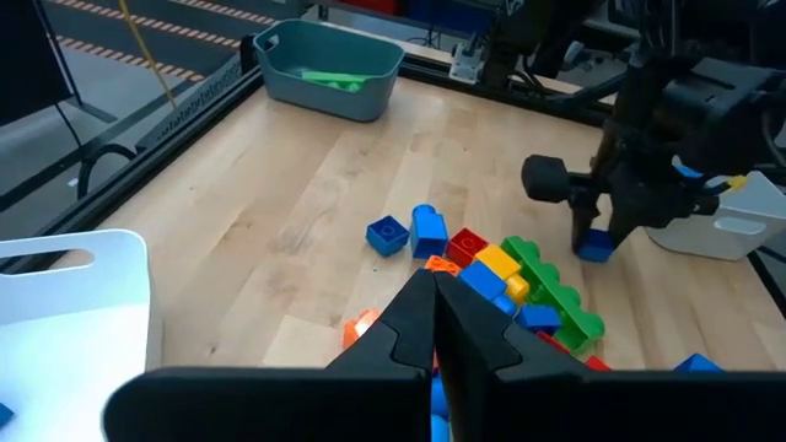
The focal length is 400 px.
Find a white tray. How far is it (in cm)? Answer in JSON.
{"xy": [80, 321], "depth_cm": 30.7}
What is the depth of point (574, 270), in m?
0.44
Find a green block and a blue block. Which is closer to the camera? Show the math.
Green block: at (582, 329), depth ≈ 33.9 cm
Blue block: at (430, 238), depth ≈ 39.4 cm
Depths: 33.9 < 39.4
Closer to the camera: green block
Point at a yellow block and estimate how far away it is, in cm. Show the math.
Location: (493, 255)
Endpoints: (483, 249), (512, 274)
Apparent size = √((512 − 483)² + (274 − 249)²) = 38 px
True size ≈ 3.6 cm
Depth = focal length × true size / apparent size = 400 × 3.6 / 38 = 37.9 cm
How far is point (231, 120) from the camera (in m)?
0.53
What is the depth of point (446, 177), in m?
0.52
